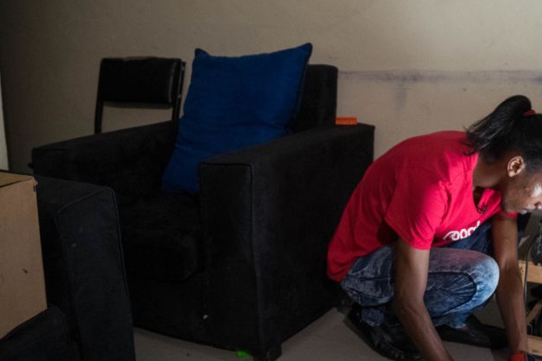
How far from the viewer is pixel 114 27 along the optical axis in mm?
3098

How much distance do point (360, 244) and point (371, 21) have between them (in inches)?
34.8

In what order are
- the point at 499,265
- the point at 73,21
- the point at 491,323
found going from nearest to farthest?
the point at 499,265 → the point at 491,323 → the point at 73,21

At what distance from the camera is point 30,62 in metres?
3.51

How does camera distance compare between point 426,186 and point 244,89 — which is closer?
point 426,186

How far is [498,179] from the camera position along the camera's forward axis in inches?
62.5

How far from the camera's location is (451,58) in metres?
2.22

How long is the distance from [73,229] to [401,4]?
53.7 inches

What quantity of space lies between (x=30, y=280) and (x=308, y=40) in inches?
57.4

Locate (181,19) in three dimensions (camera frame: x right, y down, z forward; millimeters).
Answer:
(-376, -679, 2855)

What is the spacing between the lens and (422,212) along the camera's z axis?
1.55 metres

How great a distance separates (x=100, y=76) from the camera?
10.0ft

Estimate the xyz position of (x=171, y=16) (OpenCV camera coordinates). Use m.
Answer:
(-0.42, -0.70, 2.88)

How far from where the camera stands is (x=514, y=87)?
2127 mm

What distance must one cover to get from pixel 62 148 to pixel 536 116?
1.38 meters

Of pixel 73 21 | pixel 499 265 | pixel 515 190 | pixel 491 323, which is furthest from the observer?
pixel 73 21

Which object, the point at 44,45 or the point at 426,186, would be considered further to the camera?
the point at 44,45

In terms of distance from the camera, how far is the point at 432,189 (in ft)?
5.12

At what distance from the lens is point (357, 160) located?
7.46 feet

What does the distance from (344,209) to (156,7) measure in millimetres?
1322

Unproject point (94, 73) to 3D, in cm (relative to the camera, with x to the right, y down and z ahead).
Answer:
(-84, -51, 324)

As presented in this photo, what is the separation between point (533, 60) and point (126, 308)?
1.43 m

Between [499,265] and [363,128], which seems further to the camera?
[363,128]
